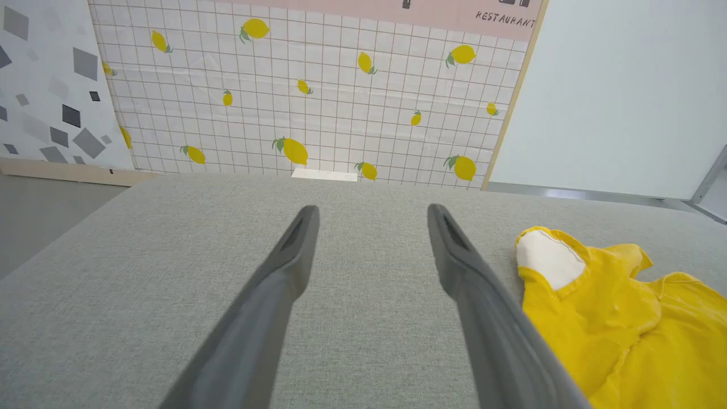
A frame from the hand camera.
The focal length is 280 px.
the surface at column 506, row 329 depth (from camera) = 6.0 cm
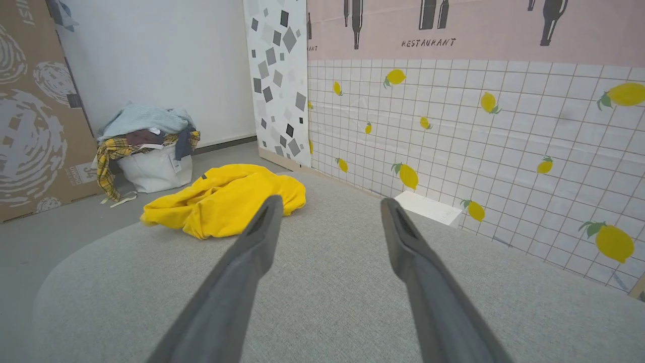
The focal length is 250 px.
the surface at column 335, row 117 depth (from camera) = 111.8 cm
